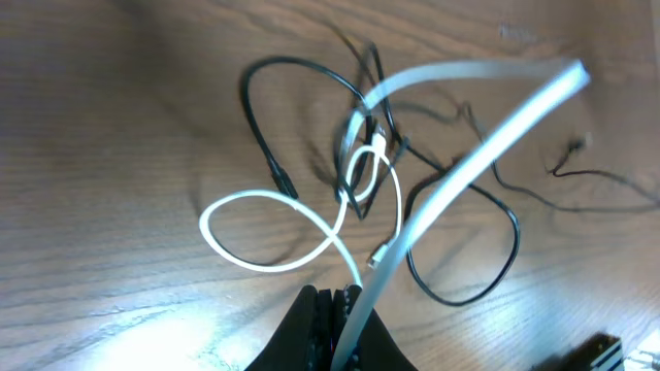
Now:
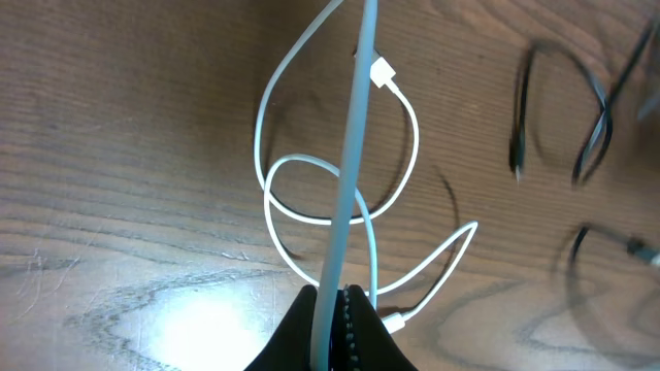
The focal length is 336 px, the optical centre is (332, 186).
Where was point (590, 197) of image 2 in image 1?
[445, 156]
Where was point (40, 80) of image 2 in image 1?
out of view
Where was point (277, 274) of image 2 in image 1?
[162, 314]
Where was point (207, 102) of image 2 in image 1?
[27, 167]
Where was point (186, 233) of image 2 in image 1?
[41, 306]
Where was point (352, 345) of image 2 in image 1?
on the gripper
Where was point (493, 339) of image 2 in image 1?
[396, 304]
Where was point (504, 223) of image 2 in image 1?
[376, 199]
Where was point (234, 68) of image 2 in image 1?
[50, 126]
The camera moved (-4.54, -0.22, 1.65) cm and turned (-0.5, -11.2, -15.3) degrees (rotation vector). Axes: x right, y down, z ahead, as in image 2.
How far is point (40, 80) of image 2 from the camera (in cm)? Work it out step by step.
Same point in image 1: out of view, so can't triangulate
Estimated depth: about 15.5 cm
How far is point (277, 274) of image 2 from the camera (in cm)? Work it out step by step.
Same point in image 1: (162, 314)
Lens distortion: small
Without the rotation = (162, 314) rotated by (0.5, 11.2, 15.3) degrees = (213, 264)
Disparity in x = 213 - 277 = -64 px
Pixels from centre = 213 - 332 = -119 px
Depth = (focal length * move right - pixels from centre * move ahead) / disparity = (336 * (-4.54) - (-119) * 1.65) / (-64) = (-1525.44 - (-196.35)) / (-64) = -1329.09 / (-64) = 20.8 cm
